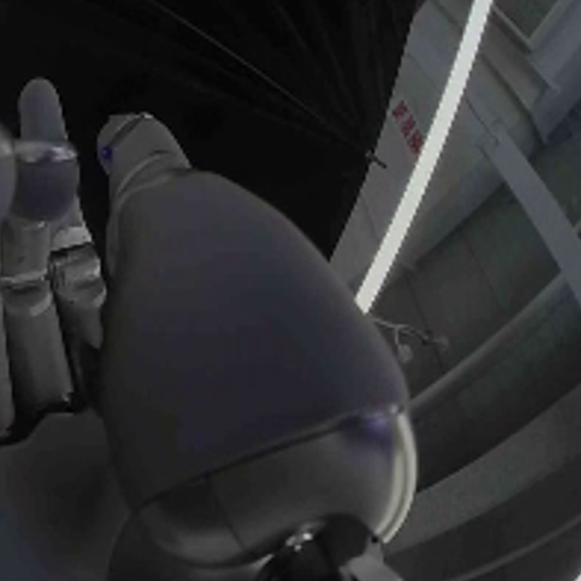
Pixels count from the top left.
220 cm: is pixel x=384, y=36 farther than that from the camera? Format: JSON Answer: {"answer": false}
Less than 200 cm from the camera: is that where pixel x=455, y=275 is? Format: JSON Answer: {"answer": false}
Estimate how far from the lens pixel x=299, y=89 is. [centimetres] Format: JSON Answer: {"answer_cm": 115.3}
